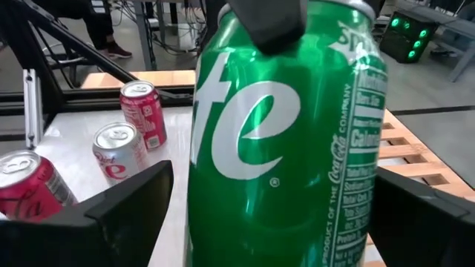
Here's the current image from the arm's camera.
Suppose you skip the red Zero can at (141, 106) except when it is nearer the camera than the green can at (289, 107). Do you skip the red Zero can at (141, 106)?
Yes.

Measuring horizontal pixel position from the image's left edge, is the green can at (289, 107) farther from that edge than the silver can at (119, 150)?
Yes.

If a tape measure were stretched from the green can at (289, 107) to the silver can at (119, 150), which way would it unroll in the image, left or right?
Left.

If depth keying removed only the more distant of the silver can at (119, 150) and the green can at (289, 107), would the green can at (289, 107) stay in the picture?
Yes.

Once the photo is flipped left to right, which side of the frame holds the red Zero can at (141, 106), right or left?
Right.

